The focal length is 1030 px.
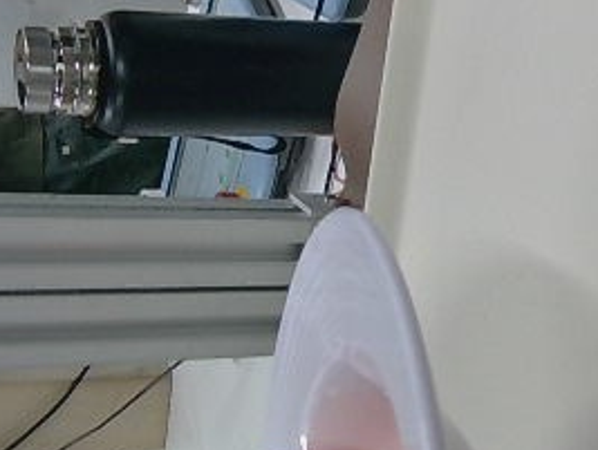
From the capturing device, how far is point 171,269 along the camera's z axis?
0.419m

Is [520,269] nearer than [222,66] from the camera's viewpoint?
Yes

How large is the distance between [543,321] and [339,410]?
0.088 m

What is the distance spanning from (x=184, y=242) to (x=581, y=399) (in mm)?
180

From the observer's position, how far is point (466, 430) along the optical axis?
1.177 ft

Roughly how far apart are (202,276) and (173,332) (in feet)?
0.084

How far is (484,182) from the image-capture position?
349mm

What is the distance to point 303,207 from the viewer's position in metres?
0.444

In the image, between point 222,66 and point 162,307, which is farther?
point 222,66

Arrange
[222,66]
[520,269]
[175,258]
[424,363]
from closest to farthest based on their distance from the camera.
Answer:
[424,363]
[520,269]
[175,258]
[222,66]

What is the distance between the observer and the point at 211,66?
593mm

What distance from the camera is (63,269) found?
0.401m

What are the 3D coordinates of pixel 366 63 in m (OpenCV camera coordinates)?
(0.028, -0.067, 0.427)

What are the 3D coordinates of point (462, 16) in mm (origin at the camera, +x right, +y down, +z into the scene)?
(59, -75, 365)

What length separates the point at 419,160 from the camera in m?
0.394

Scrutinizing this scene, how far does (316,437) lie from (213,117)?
353 mm

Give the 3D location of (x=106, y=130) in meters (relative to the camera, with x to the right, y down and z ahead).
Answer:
(-0.111, -0.054, 0.601)

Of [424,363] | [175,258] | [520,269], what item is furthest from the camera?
[175,258]

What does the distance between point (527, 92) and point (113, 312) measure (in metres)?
0.186

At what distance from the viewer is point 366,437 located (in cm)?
24.3

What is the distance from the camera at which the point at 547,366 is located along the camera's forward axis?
0.316 m

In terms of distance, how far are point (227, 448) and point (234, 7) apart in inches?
15.36
